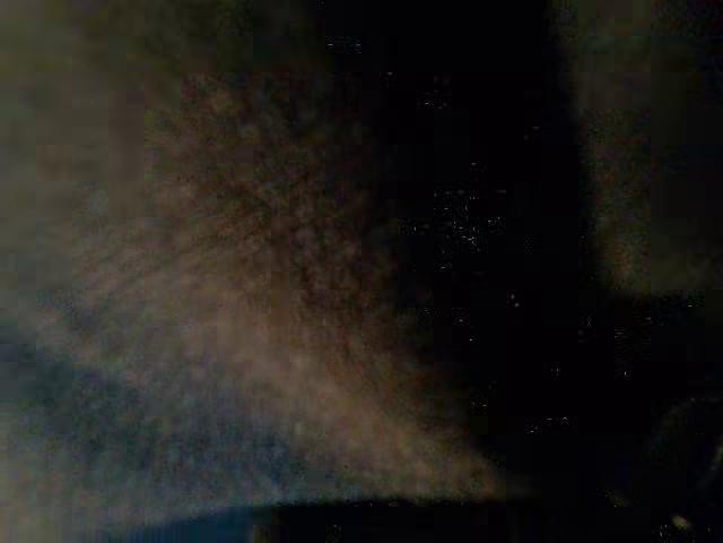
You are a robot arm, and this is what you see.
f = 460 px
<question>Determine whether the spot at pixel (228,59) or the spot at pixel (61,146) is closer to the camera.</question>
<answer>The spot at pixel (228,59).</answer>
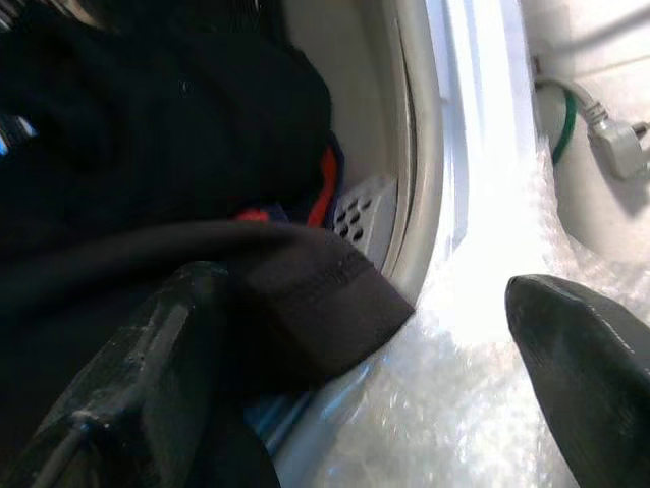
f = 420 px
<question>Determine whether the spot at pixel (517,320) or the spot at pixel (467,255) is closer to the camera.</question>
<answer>The spot at pixel (517,320).</answer>
